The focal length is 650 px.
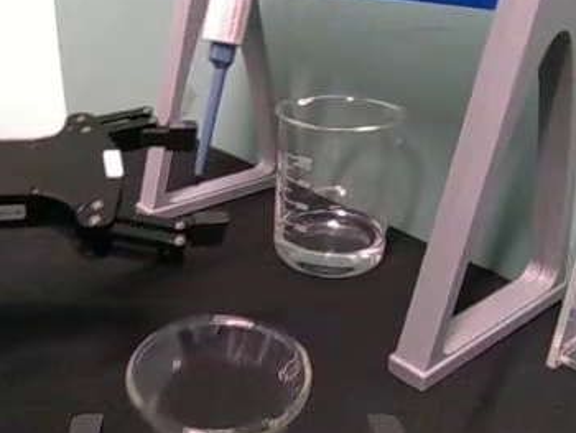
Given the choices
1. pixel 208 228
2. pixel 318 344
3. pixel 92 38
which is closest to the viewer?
pixel 208 228

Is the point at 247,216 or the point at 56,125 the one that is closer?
the point at 247,216

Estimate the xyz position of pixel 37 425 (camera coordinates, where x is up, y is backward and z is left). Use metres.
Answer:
(-0.112, -0.331, 0.134)

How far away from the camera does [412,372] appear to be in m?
0.382

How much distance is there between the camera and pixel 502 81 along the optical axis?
0.341 metres

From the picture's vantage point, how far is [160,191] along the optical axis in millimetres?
557

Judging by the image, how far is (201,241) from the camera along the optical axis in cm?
33.0

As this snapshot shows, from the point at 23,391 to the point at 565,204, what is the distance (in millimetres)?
353

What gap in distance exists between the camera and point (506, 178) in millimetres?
495

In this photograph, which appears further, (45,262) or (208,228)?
(45,262)

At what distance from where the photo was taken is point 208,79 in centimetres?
73.7

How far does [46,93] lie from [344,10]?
2.140 ft

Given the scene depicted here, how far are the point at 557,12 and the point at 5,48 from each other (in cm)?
86.6

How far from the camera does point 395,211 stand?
1.900 feet

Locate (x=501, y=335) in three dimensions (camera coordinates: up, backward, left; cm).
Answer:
(-7.5, -42.7, -13.3)

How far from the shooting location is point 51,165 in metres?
0.323

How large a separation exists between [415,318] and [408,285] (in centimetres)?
11.1

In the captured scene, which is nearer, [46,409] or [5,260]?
[46,409]

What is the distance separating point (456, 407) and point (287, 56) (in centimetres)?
37.9

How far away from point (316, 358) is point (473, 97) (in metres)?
0.176

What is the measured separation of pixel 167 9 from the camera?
76.3cm

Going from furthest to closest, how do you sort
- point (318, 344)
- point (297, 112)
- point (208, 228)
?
1. point (297, 112)
2. point (318, 344)
3. point (208, 228)

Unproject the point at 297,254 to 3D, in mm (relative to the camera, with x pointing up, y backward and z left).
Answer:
(-29, -495, -6)
